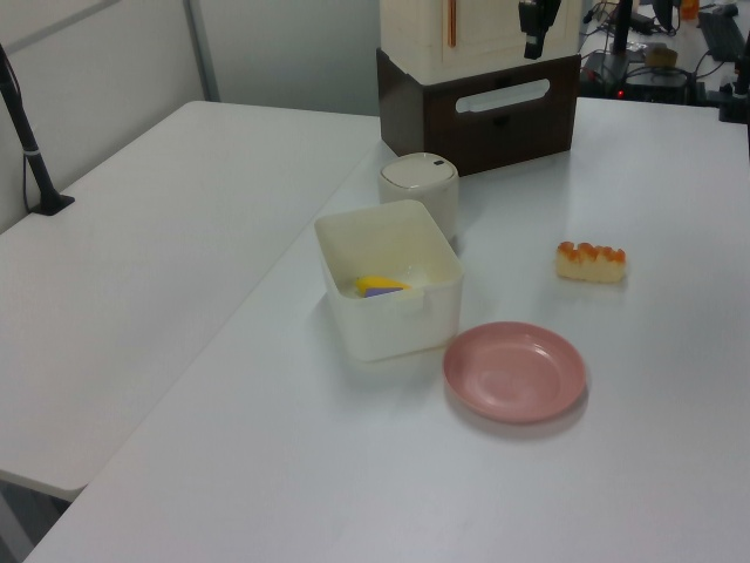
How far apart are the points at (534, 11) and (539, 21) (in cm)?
4.4
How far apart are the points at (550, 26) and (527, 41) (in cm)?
5.1
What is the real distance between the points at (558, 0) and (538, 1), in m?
0.082
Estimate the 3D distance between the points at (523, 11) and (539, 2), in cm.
3.1
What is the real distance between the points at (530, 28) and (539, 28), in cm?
1.8
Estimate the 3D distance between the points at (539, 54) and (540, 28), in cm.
5.2
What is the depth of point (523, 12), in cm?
106.5
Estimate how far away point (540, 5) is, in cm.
107.7
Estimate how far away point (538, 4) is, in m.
1.074
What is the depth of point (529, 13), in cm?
106.2
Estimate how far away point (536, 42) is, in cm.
112.1
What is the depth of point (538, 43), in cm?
112.2
